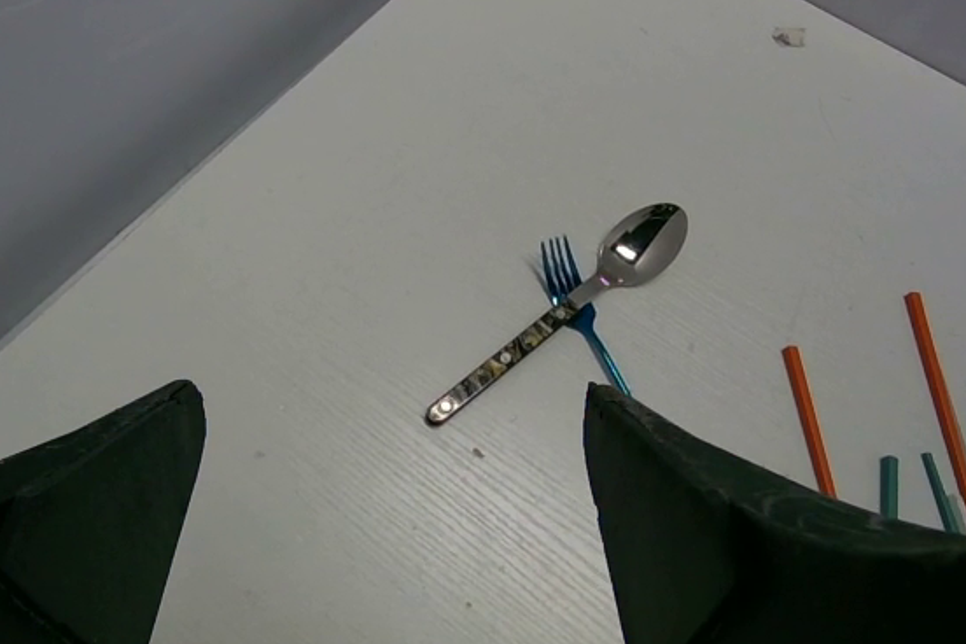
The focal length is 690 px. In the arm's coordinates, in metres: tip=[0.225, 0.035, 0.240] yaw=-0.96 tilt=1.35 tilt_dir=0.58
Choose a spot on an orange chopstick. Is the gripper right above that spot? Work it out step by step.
Orange chopstick: at (947, 419)
Spot straight below the gripper: (350, 551)
Error right in the picture ≈ 0.363 m
Error up in the picture ≈ 0.083 m
Picture right, in the arm's axes = (cos(yaw), sin(yaw)) = (cos(-0.96), sin(-0.96)) = (0.574, -0.819)
Picture up, in the arm's axes = (-sin(yaw), cos(yaw)) = (0.819, 0.574)
Move = error right × picture right + error up × picture up = 0.363 × (0.574, -0.819) + 0.083 × (0.819, 0.574) = (0.276, -0.250) m
Goal = tip + move = (0.225, 0.035) + (0.276, -0.250) = (0.501, -0.215) m
Length of the move = √(0.276² + (-0.250)²) = 0.372 m
Lined up (within 0.02 m)? 0.372 ≥ 0.02, so no
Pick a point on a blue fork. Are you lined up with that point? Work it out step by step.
Blue fork: at (559, 265)
Spot straight below the gripper: (350, 551)
Error right in the picture ≈ 0.123 m
Error up in the picture ≈ 0.176 m
Picture right, in the arm's axes = (cos(yaw), sin(yaw)) = (cos(-0.96), sin(-0.96)) = (0.574, -0.819)
Picture up, in the arm's axes = (-sin(yaw), cos(yaw)) = (0.819, 0.574)
Move = error right × picture right + error up × picture up = 0.123 × (0.574, -0.819) + 0.176 × (0.819, 0.574) = (0.215, 0.000) m
Goal = tip + move = (0.225, 0.035) + (0.215, 0.000) = (0.440, 0.035) m
Length of the move = √(0.215² + 0.000²) = 0.215 m
Lined up (within 0.02 m)? 0.215 ≥ 0.02, so no
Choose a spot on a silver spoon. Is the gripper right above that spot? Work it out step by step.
Silver spoon: at (641, 247)
Spot straight below the gripper: (350, 551)
Error right in the picture ≈ 0.171 m
Error up in the picture ≈ 0.182 m
Picture right, in the arm's axes = (cos(yaw), sin(yaw)) = (cos(-0.96), sin(-0.96)) = (0.574, -0.819)
Picture up, in the arm's axes = (-sin(yaw), cos(yaw)) = (0.819, 0.574)
Move = error right × picture right + error up × picture up = 0.171 × (0.574, -0.819) + 0.182 × (0.819, 0.574) = (0.247, -0.036) m
Goal = tip + move = (0.225, 0.035) + (0.247, -0.036) = (0.472, -0.001) m
Length of the move = √(0.247² + (-0.036)²) = 0.250 m
Lined up (within 0.02 m)? 0.250 ≥ 0.02, so no
